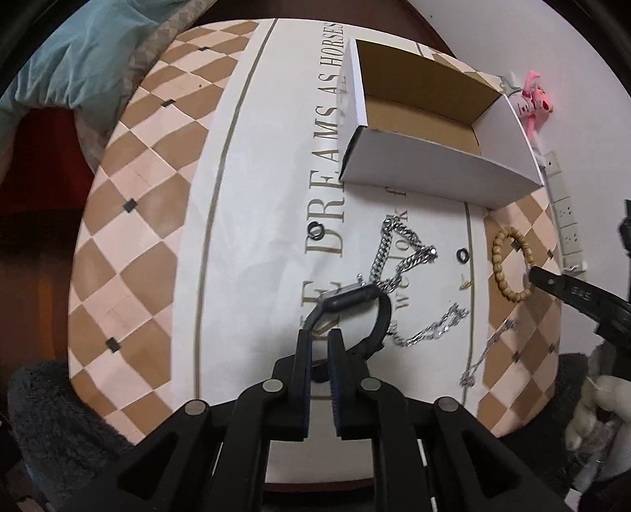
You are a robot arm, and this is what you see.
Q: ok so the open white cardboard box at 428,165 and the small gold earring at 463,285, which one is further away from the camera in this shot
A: the small gold earring
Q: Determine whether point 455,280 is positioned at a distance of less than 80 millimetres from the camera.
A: no
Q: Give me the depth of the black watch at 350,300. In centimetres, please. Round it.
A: approximately 17 centimetres
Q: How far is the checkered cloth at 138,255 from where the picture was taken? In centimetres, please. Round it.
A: approximately 17 centimetres
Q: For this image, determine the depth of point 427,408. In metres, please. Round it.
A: approximately 0.06 metres
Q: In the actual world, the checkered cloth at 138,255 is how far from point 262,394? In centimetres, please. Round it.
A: approximately 17 centimetres
